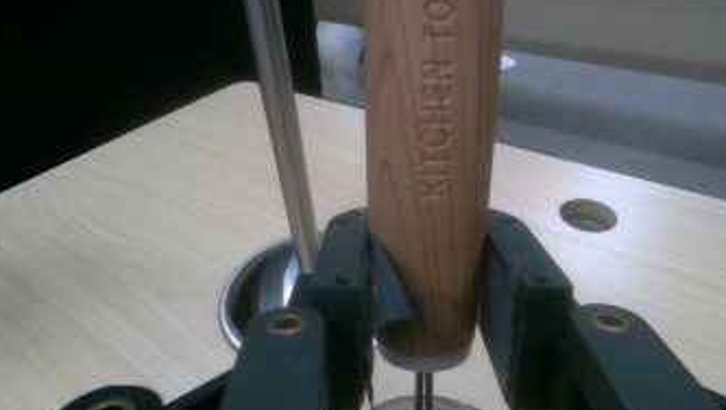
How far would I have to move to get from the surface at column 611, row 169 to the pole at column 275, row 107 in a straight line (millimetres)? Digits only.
1656
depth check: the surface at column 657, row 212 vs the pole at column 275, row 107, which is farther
surface at column 657, row 212
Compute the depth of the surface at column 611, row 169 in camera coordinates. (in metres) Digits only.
1.647
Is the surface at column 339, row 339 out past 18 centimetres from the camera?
No.
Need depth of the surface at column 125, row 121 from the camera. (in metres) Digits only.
1.302
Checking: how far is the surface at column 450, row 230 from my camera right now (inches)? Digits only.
3.5
